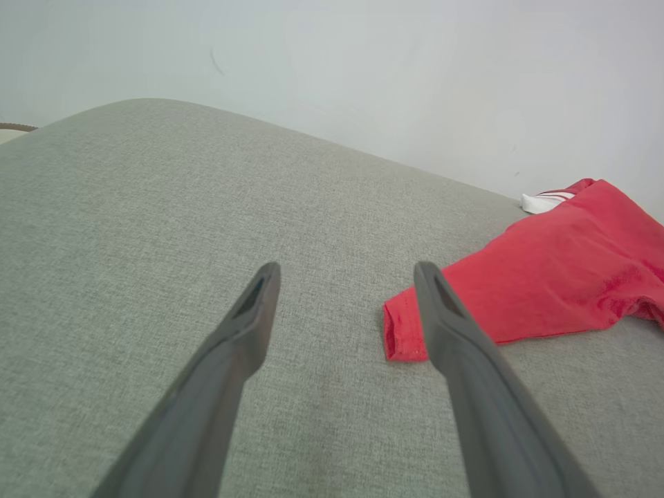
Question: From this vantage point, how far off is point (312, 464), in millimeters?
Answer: 142 mm

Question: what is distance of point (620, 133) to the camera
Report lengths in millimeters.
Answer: 533 mm

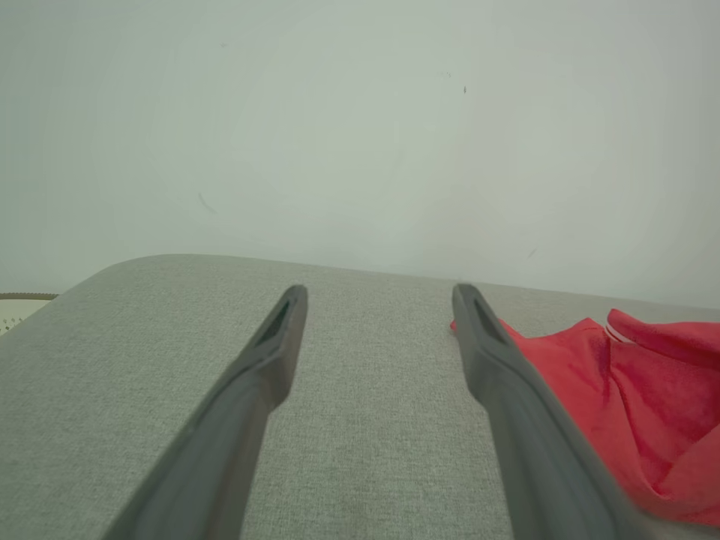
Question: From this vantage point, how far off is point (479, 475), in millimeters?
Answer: 217 mm

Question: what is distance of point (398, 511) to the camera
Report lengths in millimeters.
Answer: 196 mm

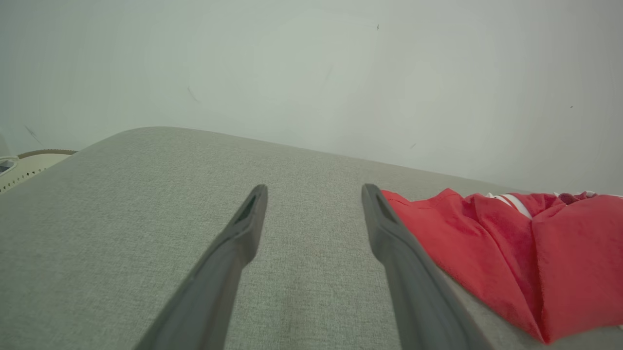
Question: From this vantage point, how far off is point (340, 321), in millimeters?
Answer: 170 mm

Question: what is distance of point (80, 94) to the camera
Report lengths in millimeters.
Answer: 541 mm

